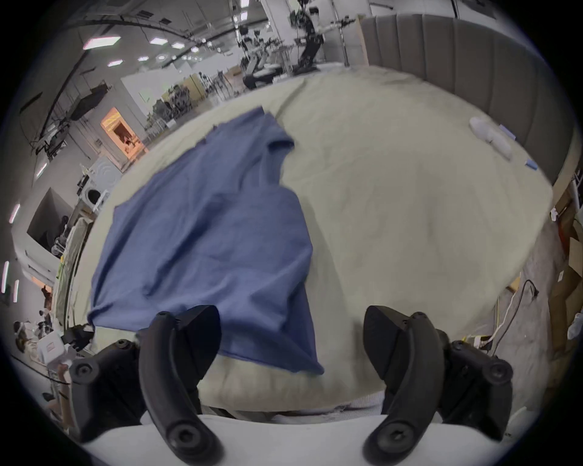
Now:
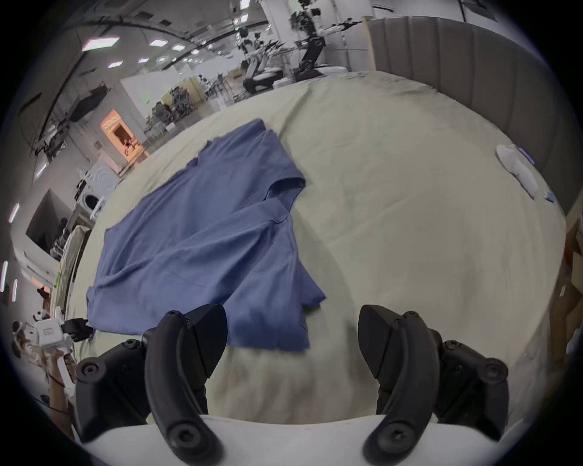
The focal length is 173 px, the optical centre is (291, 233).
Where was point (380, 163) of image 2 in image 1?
[356, 130]
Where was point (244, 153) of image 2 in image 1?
[246, 131]
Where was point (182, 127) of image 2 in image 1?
[183, 123]
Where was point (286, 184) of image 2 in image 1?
[281, 147]
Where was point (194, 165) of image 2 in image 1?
[203, 144]
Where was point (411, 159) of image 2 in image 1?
[384, 127]
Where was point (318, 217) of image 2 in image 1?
[304, 164]
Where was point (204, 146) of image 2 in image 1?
[210, 130]
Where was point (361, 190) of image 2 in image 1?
[339, 147]
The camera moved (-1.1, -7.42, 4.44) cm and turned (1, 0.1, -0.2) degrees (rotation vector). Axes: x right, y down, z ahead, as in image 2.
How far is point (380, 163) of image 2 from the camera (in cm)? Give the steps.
In image 1: (356, 130)
Lens distortion: too large to triangulate
Estimated depth ≈ 20.7 cm
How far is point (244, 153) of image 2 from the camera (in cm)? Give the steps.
In image 1: (246, 131)
Lens distortion: too large to triangulate
Estimated depth ≈ 31.0 cm
